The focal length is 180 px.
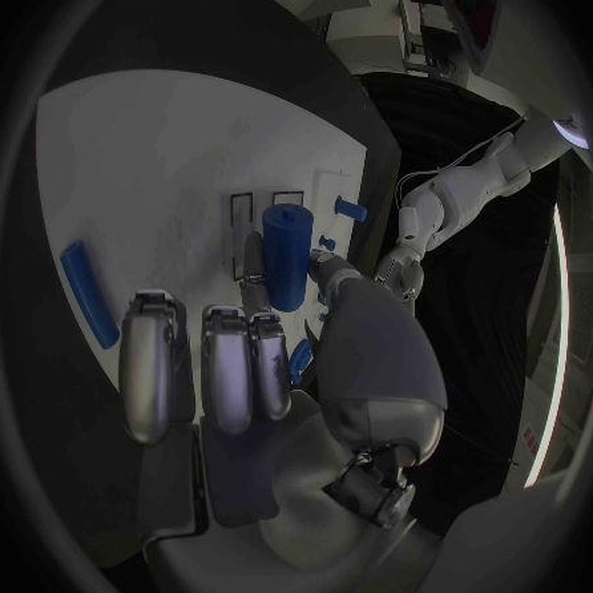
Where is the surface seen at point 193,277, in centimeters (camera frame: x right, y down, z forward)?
(-7.6, -1.1, 11.9)

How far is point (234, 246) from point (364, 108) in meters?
0.29

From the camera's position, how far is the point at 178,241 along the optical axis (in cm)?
10.2

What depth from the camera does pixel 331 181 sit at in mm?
209

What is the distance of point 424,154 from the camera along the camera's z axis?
89.2 centimetres

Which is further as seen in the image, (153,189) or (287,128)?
(287,128)

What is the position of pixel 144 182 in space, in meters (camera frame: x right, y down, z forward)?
(-0.085, -0.051, 0.071)

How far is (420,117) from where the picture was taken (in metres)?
0.81

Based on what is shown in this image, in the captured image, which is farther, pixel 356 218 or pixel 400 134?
pixel 400 134

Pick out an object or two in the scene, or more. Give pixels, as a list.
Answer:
- blue cylinder (286,253)

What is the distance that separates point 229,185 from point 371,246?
18.79 inches

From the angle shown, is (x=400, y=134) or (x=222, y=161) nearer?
(x=222, y=161)

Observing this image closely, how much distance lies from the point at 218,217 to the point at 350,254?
306mm

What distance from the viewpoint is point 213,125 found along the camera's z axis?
9.0 cm

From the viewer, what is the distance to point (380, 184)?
1.311 ft

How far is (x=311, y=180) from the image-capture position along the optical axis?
187mm

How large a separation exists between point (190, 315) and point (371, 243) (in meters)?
0.49

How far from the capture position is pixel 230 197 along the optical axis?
0.11 meters
